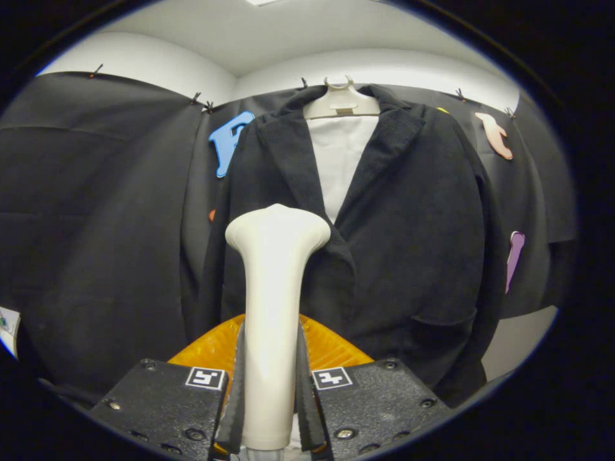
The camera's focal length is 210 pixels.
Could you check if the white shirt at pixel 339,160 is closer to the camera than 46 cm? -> Yes.
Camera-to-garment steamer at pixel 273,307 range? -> 11.3 cm.
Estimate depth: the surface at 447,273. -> 20.3 cm.
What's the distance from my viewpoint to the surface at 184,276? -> 73.3 cm.
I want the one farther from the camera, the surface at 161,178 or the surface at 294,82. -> The surface at 294,82.
